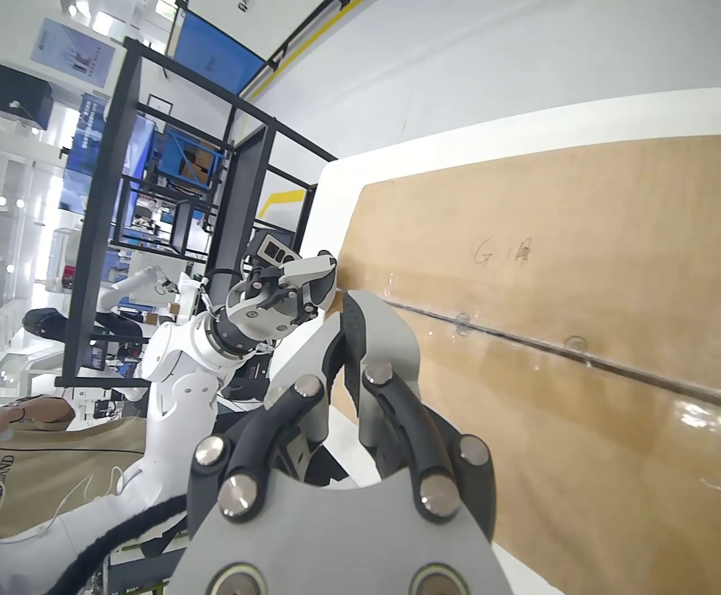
So how far away from us is point (584, 414) in this picture?
(A) 0.134m
(B) 0.070m
-> (A) 0.134m
Which is farther from the spot the photo was taken from, point (412, 228) or point (593, 484)?
(A) point (412, 228)
(B) point (593, 484)
-> (A) point (412, 228)
Depth estimate for point (627, 356), please.
(A) 0.060m
(B) 0.029m
(C) 0.124m
-> (C) 0.124m
How much more distant than point (614, 121) is point (223, 121)?
(A) 7.074m
(B) 2.105m
(C) 3.153m
(D) 4.723m
-> (C) 3.153m
Estimate how far point (627, 356) lies from point (324, 351) in the physical scene.
(A) 0.075m
(B) 0.149m
-> (B) 0.149m
what depth is point (324, 351) at
(A) 0.099m
(B) 0.330m
(C) 0.181m
-> (A) 0.099m
